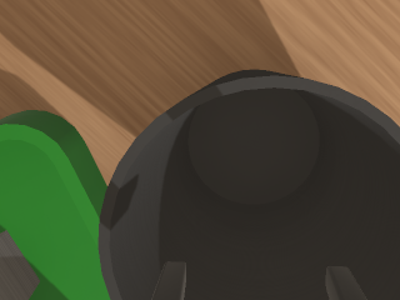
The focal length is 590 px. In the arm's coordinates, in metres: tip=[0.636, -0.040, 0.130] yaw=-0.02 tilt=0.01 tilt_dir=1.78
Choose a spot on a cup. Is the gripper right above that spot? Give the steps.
Cup: at (271, 229)
Going straight down, the gripper lands at: (244, 157)
Error right in the picture ≈ 0.011 m
Error up in the picture ≈ -0.024 m
Picture right, in the arm's axes = (cos(yaw), sin(yaw)) = (cos(-0.02), sin(-0.02)) = (1.000, -0.020)
Picture up, in the arm's axes = (-sin(yaw), cos(yaw)) = (0.020, 1.000)
Move = error right × picture right + error up × picture up = 0.011 × (1.000, -0.020) + (-0.024) × (0.020, 1.000) = (0.011, -0.024) m
Target = tip + move = (0.636, -0.040) + (0.011, -0.024) = (0.647, -0.064) m
Distance to move = √(0.011² + (-0.024)²) = 0.026 m
Lined up (within 0.02 m)? 0.026 ≥ 0.02, so no
